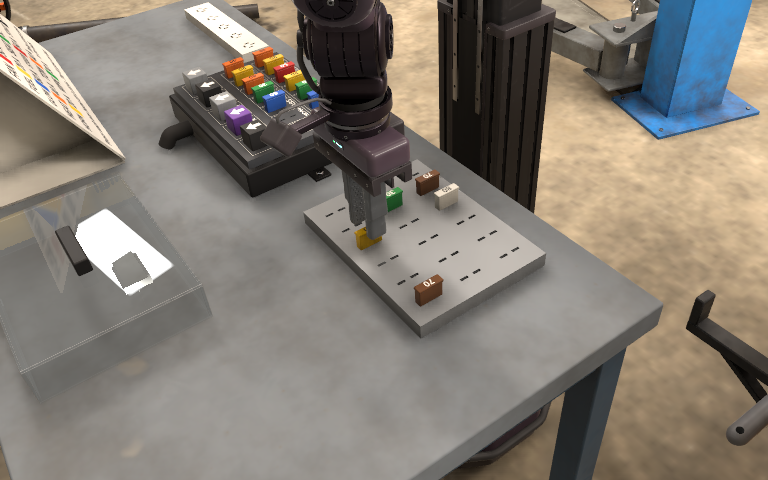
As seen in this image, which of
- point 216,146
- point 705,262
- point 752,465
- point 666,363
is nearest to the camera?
point 216,146

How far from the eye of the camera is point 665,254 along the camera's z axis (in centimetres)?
197.0

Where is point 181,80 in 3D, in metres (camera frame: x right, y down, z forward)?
(-0.332, -0.261, 1.128)

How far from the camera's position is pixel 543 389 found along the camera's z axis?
2.084 feet

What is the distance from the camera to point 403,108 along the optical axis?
8.743 ft

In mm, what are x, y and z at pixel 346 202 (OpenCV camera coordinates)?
(-45, -45, 828)

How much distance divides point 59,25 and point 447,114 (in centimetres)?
266.0

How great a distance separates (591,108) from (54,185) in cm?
210.5

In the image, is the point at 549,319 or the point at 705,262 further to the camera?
the point at 705,262

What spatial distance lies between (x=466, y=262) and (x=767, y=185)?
1837 mm

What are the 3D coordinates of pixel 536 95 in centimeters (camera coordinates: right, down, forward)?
(25.8, -24.4, 116.4)

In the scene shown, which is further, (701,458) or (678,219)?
(678,219)

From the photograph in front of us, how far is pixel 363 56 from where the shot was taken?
58.4cm

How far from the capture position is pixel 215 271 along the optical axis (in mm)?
777

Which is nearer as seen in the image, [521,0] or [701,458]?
[521,0]

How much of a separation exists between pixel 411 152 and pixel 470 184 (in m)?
0.106

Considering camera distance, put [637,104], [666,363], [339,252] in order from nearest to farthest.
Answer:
[339,252] → [666,363] → [637,104]

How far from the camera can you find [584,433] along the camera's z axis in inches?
31.58

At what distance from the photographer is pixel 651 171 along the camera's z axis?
2.268 meters

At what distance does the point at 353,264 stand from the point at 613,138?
1.911 metres

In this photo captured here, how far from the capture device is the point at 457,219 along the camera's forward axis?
0.791 m

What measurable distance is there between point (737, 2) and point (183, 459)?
7.636 ft

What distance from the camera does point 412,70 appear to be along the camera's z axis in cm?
289.3
